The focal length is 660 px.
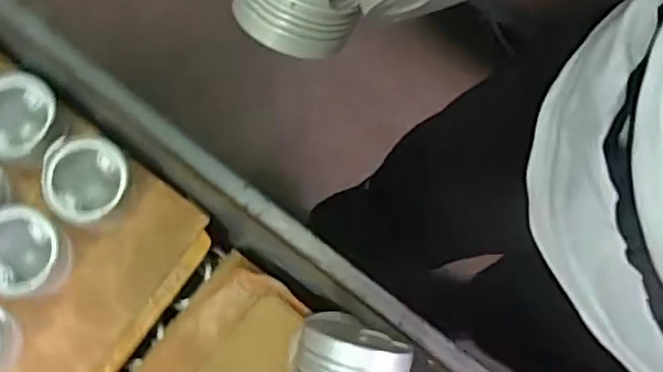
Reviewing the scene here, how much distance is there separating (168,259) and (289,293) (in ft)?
0.46

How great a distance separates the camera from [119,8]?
127.1 cm

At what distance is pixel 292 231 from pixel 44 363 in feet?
1.03

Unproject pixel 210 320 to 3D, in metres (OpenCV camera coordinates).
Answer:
(-0.132, 0.143, 0.695)

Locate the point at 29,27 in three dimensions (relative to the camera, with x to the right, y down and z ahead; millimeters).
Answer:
(-283, -149, 576)

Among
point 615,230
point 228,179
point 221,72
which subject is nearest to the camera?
point 615,230

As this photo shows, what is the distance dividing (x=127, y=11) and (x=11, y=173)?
702 mm

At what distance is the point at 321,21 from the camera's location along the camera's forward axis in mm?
422

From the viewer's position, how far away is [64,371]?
0.65m

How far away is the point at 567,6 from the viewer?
3.650ft

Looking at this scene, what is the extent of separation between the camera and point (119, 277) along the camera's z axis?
0.69 metres

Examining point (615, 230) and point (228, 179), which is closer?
point (615, 230)

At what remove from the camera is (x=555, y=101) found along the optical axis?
0.48 meters

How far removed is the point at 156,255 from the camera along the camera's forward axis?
27.99 inches

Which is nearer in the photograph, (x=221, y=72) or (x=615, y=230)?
(x=615, y=230)

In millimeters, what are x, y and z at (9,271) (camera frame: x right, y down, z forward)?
(-318, 84, 607)

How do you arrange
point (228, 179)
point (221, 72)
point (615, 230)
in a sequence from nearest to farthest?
point (615, 230), point (228, 179), point (221, 72)

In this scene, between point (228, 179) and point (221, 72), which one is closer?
point (228, 179)

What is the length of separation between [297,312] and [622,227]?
1.211ft

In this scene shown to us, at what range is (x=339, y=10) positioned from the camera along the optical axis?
1.383 ft

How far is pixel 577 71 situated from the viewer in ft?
1.57

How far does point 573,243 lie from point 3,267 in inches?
19.68

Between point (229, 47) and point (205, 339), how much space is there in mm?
754
